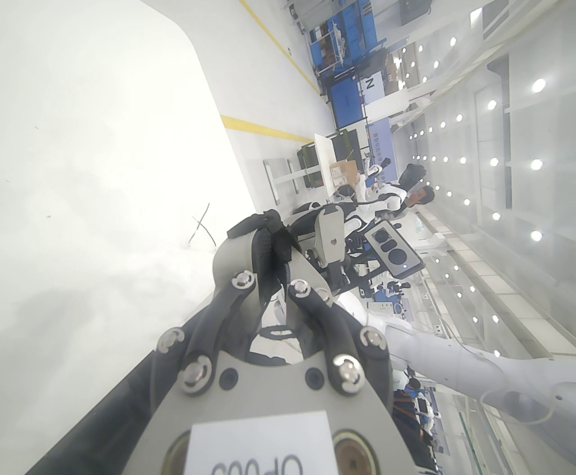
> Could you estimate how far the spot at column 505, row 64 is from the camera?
~12.9 ft
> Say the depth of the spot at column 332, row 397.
~0.2 ft
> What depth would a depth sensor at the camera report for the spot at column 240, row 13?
~7.1 ft
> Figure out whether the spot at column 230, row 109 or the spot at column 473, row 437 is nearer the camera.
The spot at column 230, row 109
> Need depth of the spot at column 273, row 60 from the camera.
~9.0 ft
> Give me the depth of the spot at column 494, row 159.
~14.5 ft
